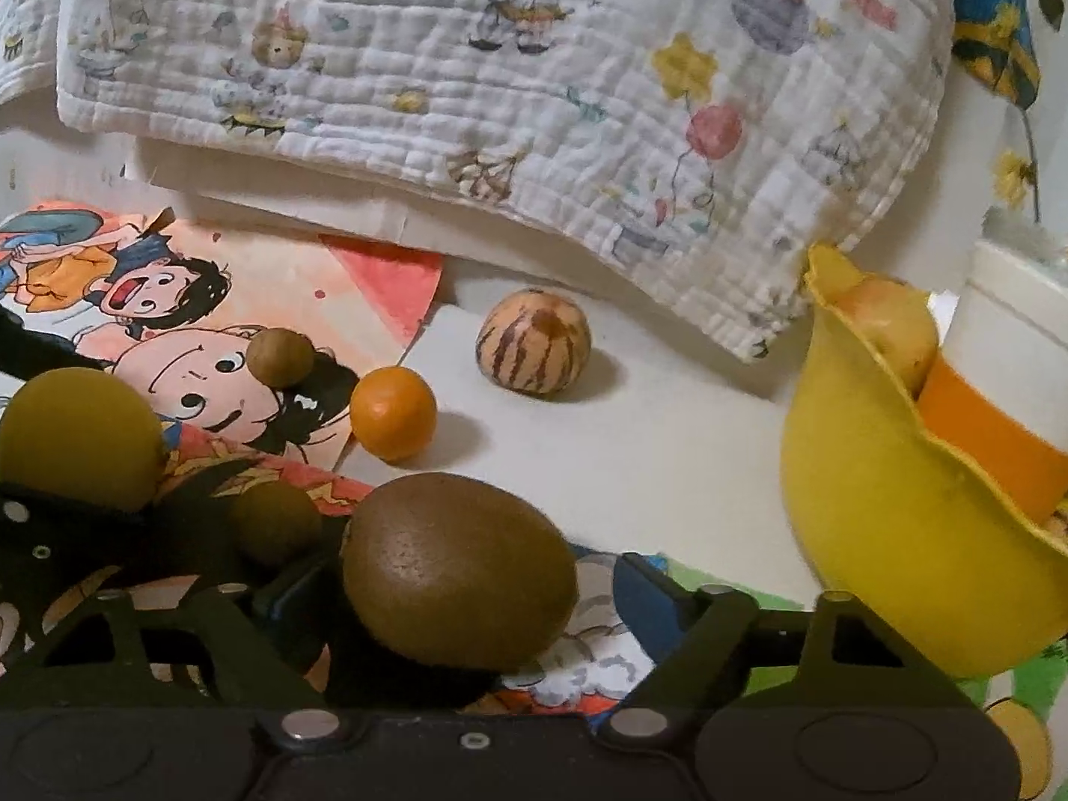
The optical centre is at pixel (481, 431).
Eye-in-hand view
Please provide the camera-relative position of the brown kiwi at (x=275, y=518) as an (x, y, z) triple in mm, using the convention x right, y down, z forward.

[-58, 26, 153]

